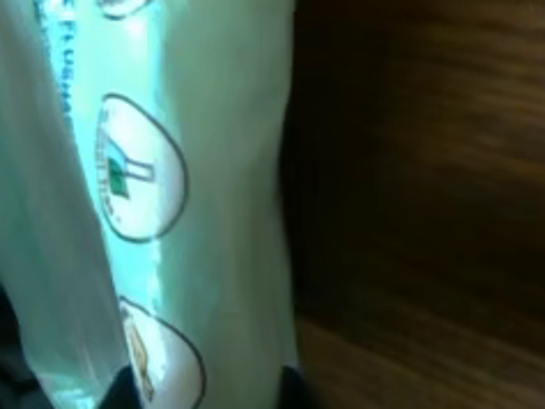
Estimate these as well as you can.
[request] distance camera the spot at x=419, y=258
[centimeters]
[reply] 9.5 cm
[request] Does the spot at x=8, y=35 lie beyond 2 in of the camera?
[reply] Yes
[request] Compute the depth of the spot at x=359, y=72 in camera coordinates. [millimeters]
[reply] 90 mm
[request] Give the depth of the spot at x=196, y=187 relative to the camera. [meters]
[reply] 0.068 m
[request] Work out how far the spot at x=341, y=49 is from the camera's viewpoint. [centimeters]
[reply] 9.0 cm
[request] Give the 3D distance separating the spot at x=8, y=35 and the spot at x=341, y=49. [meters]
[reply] 0.043 m
